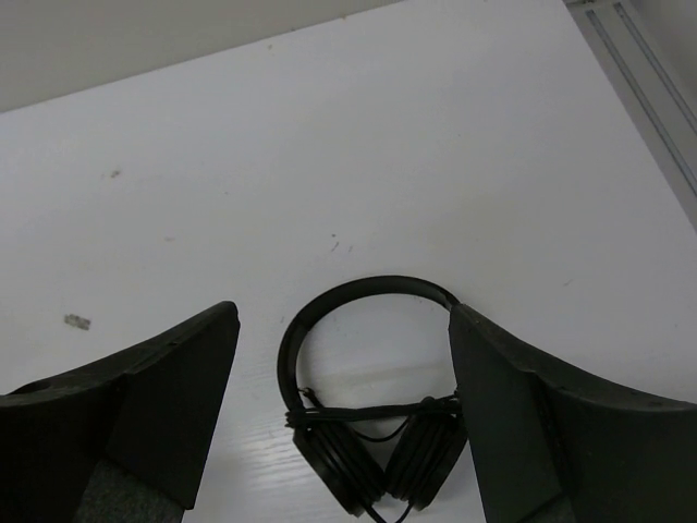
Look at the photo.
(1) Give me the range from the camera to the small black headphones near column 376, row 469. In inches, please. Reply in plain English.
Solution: The small black headphones near column 376, row 469 sits about 10.6 inches away.
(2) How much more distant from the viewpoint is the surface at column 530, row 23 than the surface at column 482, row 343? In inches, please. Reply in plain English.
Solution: By about 13.5 inches.
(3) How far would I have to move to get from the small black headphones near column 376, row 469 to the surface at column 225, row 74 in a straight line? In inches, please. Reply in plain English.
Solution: Around 17.6 inches.
